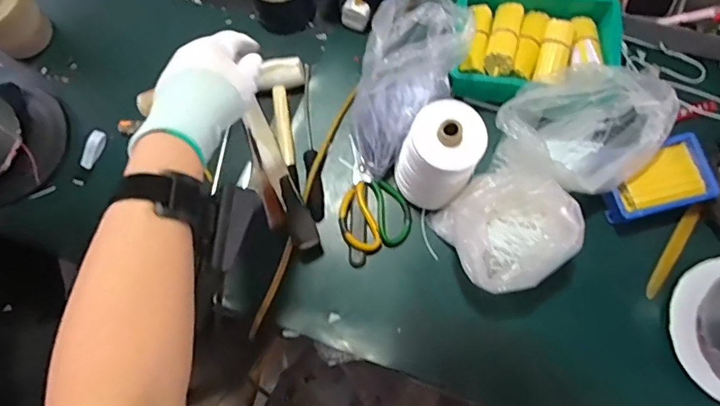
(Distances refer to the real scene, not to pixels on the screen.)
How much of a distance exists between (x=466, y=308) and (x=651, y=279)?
273 millimetres

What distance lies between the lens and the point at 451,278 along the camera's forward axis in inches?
28.45

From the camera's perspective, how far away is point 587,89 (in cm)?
69.9

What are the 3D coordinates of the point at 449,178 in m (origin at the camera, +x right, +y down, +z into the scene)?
(0.115, -0.032, 0.625)

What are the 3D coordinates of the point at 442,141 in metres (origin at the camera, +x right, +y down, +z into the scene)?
(0.101, -0.076, 0.598)

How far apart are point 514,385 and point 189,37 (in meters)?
0.754

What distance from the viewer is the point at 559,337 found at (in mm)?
725

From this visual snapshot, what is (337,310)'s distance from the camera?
28.23 inches

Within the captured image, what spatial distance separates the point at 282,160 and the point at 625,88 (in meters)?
0.502

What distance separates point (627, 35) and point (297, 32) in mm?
564

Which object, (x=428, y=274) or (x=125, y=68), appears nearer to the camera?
(x=428, y=274)

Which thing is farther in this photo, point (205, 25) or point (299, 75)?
point (205, 25)

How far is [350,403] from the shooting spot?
1.137m

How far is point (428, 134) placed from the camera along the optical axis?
1.986ft

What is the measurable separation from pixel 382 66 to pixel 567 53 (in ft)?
1.184

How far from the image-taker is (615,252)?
75.0 centimetres

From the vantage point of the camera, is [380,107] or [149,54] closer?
[380,107]

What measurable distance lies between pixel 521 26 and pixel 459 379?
0.561 meters

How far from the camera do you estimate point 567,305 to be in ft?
2.421

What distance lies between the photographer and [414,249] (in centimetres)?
73.1

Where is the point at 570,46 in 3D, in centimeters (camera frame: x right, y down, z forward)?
(33.0, -24.5, 76.0)
